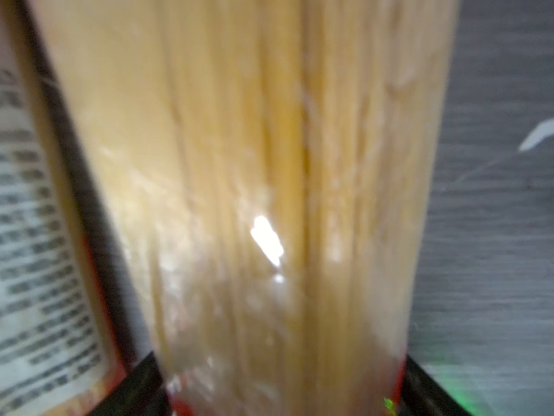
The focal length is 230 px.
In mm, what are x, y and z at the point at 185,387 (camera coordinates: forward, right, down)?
(65, -25, 47)

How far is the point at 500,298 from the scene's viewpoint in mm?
87

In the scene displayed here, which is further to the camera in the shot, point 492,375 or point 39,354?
point 492,375

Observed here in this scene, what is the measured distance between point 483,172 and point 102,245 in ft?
0.417

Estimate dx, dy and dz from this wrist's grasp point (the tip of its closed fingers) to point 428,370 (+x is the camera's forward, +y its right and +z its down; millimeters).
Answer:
(6, 66, 15)

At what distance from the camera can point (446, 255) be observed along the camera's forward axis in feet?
0.265

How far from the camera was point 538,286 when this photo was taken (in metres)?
0.085

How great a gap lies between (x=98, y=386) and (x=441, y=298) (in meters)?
0.127

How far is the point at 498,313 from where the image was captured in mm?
89

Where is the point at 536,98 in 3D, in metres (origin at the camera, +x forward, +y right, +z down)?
(0.064, 0.071, -0.028)

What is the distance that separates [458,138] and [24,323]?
13.2cm

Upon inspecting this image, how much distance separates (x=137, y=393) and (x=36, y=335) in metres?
0.033

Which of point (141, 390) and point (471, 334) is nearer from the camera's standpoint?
point (141, 390)

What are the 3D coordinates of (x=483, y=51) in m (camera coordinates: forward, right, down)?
(0.061, 0.054, -0.038)

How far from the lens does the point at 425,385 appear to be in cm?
6.4

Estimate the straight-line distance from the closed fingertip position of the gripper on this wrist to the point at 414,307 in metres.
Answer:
0.056

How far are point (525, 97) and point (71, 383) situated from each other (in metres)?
0.158

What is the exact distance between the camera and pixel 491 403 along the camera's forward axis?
10.6cm

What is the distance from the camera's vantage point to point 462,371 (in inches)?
3.91

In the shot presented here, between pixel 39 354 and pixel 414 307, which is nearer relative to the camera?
pixel 39 354

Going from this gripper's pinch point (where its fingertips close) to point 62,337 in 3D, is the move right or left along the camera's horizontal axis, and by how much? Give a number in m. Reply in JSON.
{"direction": "left", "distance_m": 0.064}

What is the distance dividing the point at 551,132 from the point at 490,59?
1.11 inches

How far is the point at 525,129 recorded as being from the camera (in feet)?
0.218

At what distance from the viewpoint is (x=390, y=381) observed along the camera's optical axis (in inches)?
2.80
